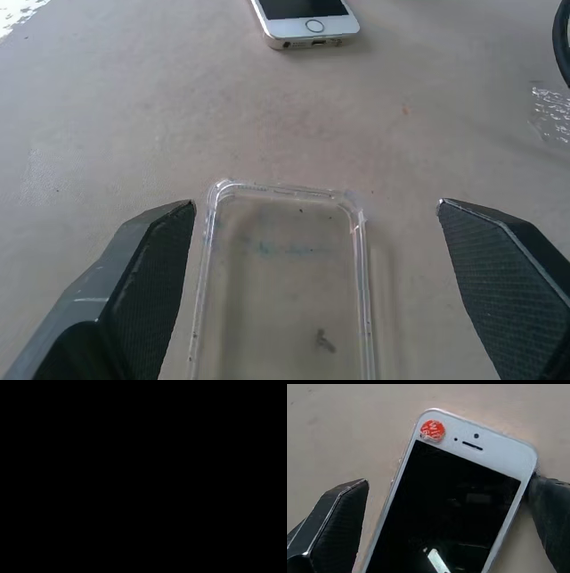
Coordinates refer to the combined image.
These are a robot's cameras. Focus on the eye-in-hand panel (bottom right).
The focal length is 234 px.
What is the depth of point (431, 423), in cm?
11.0
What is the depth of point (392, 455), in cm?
12.3
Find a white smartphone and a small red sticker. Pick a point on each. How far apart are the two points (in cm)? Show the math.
White smartphone: at (454, 520), depth ~ 10.4 cm
Small red sticker: at (432, 429), depth ~ 11.0 cm
Gap across the image ~ 4.3 cm
Depth gap = 11.0 - 10.4 = 0.6 cm
Distance = sqrt(gap across the image**2 + depth gap**2) = sqrt(4.3**2 + 0.6**2) = 4.3 cm
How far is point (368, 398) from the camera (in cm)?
13.2
